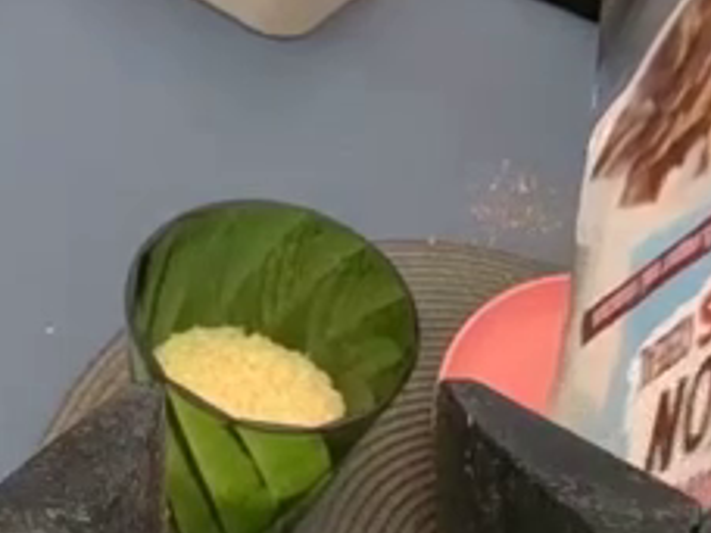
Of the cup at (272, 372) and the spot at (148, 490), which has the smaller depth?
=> the spot at (148, 490)
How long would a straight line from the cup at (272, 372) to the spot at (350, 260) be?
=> 0.05 m
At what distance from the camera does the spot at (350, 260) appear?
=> 0.35 m
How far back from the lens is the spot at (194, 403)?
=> 0.29 m
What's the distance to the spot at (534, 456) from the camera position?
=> 0.09 m
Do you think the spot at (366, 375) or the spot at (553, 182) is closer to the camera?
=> the spot at (366, 375)
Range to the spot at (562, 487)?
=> 0.08 m
